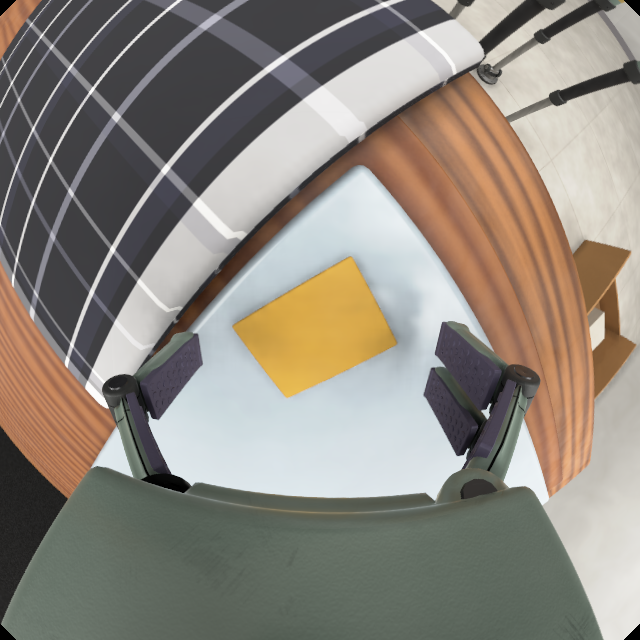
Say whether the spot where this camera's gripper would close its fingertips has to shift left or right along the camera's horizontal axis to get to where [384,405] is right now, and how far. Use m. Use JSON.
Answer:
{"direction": "right", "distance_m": 0.046}

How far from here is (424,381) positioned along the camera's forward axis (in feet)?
0.547

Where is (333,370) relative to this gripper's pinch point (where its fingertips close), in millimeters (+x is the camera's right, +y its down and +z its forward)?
(10, 13, 31)

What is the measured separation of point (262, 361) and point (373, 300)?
75mm

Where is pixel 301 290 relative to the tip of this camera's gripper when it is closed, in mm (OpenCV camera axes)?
(-8, -34, 13)

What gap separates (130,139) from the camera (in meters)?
0.098

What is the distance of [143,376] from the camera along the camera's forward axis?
8.7 centimetres

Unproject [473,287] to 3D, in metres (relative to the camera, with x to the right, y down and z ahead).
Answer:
(0.099, -0.021, 0.151)

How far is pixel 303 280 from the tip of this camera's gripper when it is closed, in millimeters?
42

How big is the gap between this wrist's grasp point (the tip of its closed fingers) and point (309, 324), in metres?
0.026

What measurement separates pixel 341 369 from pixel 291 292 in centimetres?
5.6

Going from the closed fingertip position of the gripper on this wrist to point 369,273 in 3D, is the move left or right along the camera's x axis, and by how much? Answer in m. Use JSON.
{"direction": "right", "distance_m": 0.029}

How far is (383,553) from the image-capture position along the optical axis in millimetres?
25

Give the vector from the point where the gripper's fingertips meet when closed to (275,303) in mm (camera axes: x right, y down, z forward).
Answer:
(-23, -27, 16)

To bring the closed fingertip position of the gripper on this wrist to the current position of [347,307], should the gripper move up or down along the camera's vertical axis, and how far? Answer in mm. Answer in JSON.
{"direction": "up", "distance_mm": 25}

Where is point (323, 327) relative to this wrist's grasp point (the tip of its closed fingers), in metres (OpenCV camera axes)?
(0.004, -0.014, 0.021)

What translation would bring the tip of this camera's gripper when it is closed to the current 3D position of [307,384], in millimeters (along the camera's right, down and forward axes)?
(-6, 23, 35)

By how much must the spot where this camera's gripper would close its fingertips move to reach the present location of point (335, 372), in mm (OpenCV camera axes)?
(11, 14, 31)

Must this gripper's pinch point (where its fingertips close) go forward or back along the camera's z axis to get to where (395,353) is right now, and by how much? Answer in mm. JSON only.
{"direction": "forward", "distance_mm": 30}

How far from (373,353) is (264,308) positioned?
0.069 metres
